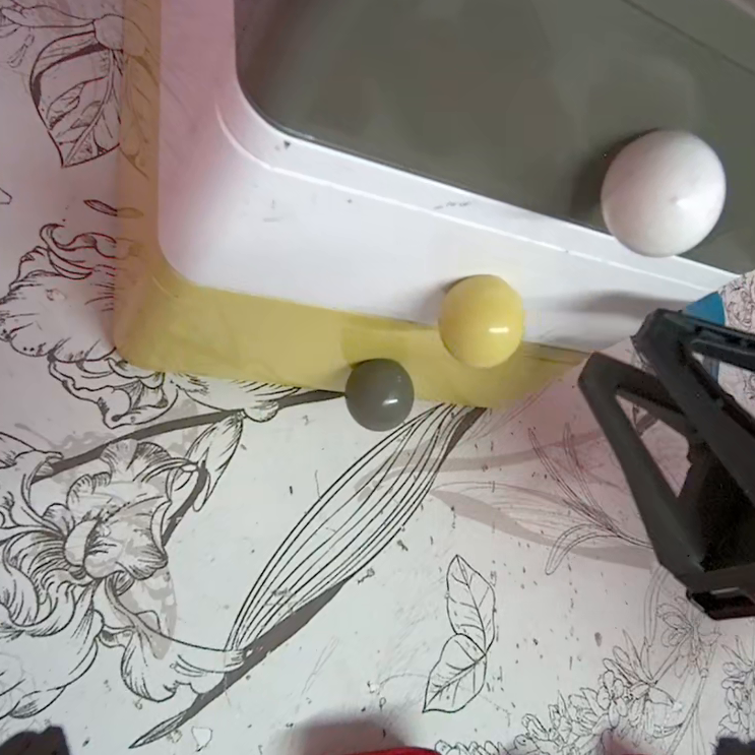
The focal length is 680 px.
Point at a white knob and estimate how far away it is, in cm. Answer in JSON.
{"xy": [666, 173], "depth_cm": 17.2}
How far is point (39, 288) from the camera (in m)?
0.261
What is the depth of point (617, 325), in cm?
28.5
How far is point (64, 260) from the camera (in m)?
0.269
